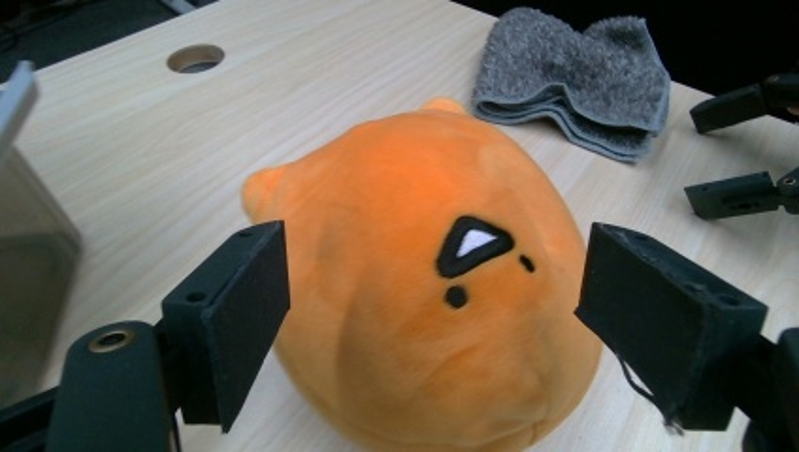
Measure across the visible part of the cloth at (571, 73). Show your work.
Actual span ≈ 14.0 cm
Opposite edges: (484, 51), (668, 99)
Span in the image = √((668 − 484)² + (99 − 51)²) = 190 px
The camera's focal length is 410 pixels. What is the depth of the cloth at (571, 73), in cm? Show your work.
Distance from the camera = focal length × actual span / span in the image = 410 × 14.0 / 190 = 30.2 cm
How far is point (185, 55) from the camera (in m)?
0.373
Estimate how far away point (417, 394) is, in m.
0.111
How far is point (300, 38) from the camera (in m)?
0.388
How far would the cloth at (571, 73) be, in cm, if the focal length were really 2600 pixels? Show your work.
Distance from the camera = focal length × actual span / span in the image = 2600 × 14.0 / 190 = 191.6 cm
